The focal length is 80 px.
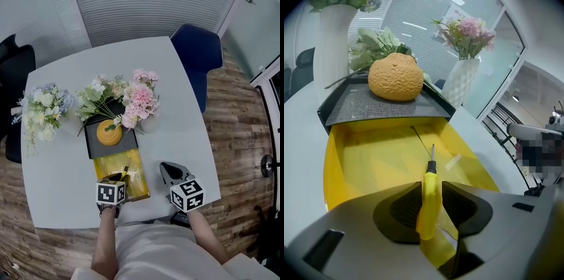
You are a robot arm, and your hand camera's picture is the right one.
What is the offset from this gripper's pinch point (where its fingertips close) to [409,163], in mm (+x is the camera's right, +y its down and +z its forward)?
(-42, -17, 20)

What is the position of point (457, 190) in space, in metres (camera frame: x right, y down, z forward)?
(0.033, 0.050, 0.070)

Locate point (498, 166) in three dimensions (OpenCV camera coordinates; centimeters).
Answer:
(23.8, 8.6, 19.7)

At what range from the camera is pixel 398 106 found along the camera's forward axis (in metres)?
0.12

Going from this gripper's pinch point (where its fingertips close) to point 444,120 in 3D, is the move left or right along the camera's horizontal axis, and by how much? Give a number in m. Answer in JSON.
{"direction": "right", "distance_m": 0.025}

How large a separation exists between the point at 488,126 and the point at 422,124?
6.714ft

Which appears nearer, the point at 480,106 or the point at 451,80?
the point at 451,80

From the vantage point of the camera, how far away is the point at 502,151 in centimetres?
27.1

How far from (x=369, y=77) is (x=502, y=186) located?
370mm

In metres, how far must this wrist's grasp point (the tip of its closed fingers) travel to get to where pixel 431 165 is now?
0.03

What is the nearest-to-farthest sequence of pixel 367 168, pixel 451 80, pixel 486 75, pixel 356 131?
pixel 367 168, pixel 356 131, pixel 451 80, pixel 486 75

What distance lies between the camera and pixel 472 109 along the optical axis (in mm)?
1586

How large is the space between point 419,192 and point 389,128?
0.411ft

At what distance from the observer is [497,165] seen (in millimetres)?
198

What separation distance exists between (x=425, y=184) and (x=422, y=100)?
155 mm

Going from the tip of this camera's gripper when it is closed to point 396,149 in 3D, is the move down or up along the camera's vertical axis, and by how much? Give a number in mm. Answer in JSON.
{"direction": "up", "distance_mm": 37}

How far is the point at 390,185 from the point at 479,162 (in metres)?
0.14

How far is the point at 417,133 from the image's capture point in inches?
6.89

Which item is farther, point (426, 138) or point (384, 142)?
point (426, 138)

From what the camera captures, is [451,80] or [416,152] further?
[451,80]

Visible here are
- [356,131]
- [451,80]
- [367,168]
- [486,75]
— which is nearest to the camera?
[367,168]

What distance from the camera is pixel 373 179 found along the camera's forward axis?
9.7 centimetres

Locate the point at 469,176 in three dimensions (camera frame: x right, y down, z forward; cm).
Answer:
(8.4, 6.9, 13.2)

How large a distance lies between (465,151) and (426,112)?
98mm

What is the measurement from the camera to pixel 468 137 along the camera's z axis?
0.25 meters

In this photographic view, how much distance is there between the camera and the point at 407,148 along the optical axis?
145mm

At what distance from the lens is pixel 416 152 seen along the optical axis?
0.475 feet
